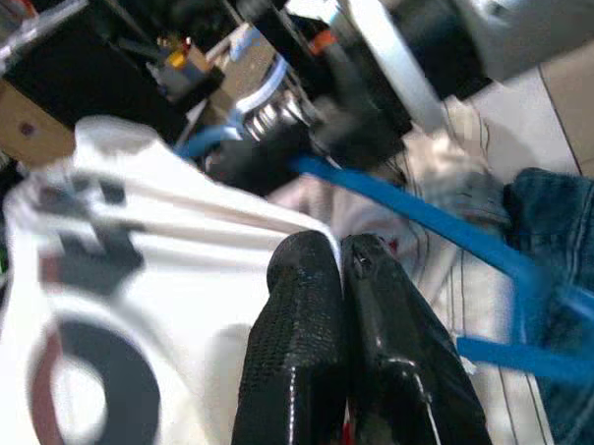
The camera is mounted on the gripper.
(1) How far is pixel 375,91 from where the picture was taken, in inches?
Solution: Around 6.1 in
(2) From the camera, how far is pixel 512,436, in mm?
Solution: Around 177 mm
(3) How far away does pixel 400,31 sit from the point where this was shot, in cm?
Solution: Around 14.5 cm
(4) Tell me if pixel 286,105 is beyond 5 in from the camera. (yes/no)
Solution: Yes
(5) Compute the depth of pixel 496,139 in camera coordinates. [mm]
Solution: Around 324 mm
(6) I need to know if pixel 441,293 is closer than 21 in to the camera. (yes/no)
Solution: Yes
